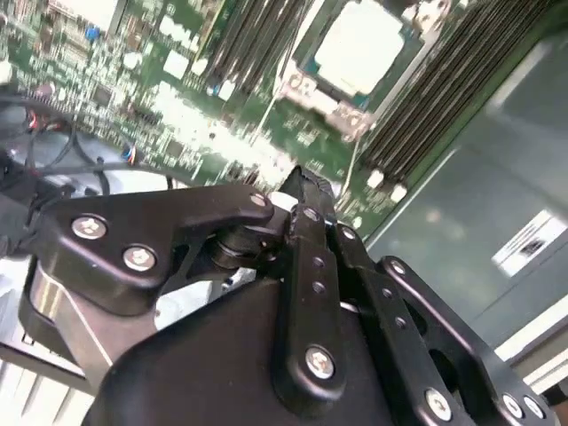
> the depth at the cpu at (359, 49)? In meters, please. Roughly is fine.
Approximately 0.22 m.
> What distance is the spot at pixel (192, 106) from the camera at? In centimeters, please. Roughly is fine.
Approximately 24 cm.
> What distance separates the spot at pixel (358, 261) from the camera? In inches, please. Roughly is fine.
Approximately 5 in.
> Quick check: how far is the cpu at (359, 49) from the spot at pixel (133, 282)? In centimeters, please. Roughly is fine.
Approximately 20 cm.
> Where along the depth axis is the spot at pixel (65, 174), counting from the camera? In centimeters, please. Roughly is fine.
Approximately 25 cm.
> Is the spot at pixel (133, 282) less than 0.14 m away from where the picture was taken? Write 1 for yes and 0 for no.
1
